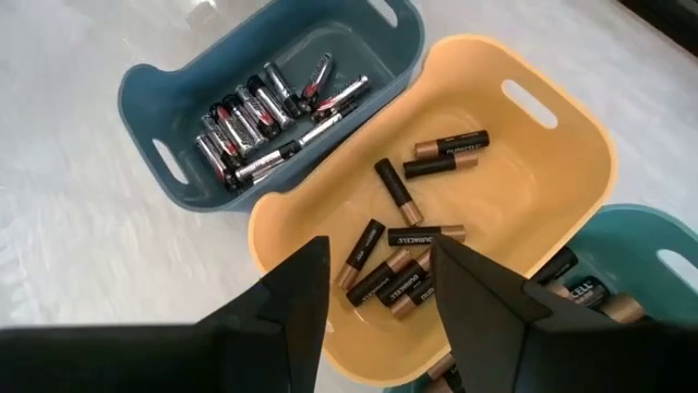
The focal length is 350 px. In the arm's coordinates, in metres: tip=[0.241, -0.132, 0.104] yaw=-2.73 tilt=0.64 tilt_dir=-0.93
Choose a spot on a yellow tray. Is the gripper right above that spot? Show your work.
Yellow tray: pixel (551, 191)
Where the gripper would land: (395, 270)
Error right in the picture ≈ 0.085 m
Error up in the picture ≈ 0.039 m
Picture right, in the arm's axes = (cos(yaw), sin(yaw)) = (cos(-2.73), sin(-2.73)) = (-0.916, -0.400)
Picture up, in the arm's axes = (-sin(yaw), cos(yaw)) = (0.400, -0.916)
Move = error right × picture right + error up × picture up = 0.085 × (-0.916, -0.400) + 0.039 × (0.400, -0.916) = (-0.062, -0.070) m
Goal = tip + move = (0.241, -0.132) + (-0.062, -0.070) = (0.179, -0.202) m
Distance to move = √((-0.062)² + (-0.070)²) = 0.094 m
Lined up (within 0.02 m)? 0.094 ≥ 0.02, so no
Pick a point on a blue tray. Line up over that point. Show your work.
Blue tray: pixel (164, 93)
Where the gripper would land: (395, 270)
Error right in the picture ≈ -0.134 m
Error up in the picture ≈ 0.103 m
Picture right, in the arm's axes = (cos(yaw), sin(yaw)) = (cos(-2.73), sin(-2.73)) = (-0.916, -0.400)
Picture up, in the arm's axes = (-sin(yaw), cos(yaw)) = (0.400, -0.916)
Move = error right × picture right + error up × picture up = -0.134 × (-0.916, -0.400) + 0.103 × (0.400, -0.916) = (0.164, -0.041) m
Goal = tip + move = (0.241, -0.132) + (0.164, -0.041) = (0.405, -0.173) m
Distance to move = √(0.164² + (-0.041)²) = 0.169 m
Already lined up (within 0.02 m)? 0.169 ≥ 0.02, so no
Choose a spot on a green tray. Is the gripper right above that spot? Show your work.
Green tray: pixel (644, 246)
Where the gripper would land: (395, 270)
Error right in the picture ≈ 0.113 m
Error up in the picture ≈ 0.007 m
Picture right, in the arm's axes = (cos(yaw), sin(yaw)) = (cos(-2.73), sin(-2.73)) = (-0.916, -0.400)
Picture up, in the arm's axes = (-sin(yaw), cos(yaw)) = (0.400, -0.916)
Move = error right × picture right + error up × picture up = 0.113 × (-0.916, -0.400) + 0.007 × (0.400, -0.916) = (-0.101, -0.052) m
Goal = tip + move = (0.241, -0.132) + (-0.101, -0.052) = (0.140, -0.184) m
Distance to move = √((-0.101)² + (-0.052)²) = 0.114 m
Lined up (within 0.02 m)? 0.114 ≥ 0.02, so no
